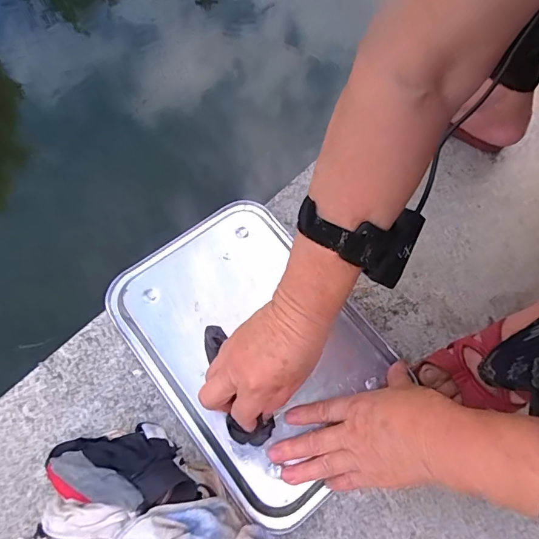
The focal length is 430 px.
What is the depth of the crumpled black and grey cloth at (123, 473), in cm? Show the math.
Edges: (48, 479), (178, 448)
True span: about 12.1 cm
Span in the image = sqrt((178 - 48)^2 + (479 - 448)^2) = 134 px
Distance from the camera = focal length * true span / span in the image = 430 * 12.1 / 134 = 38.8 cm
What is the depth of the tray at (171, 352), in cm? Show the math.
Edges: (158, 248), (328, 495)
True span: about 31.6 cm
Span in the image = sqrt((328 - 158)^2 + (495 - 248)^2) = 300 px
Distance from the camera = focal length * true span / span in the image = 430 * 31.6 / 300 = 45.3 cm
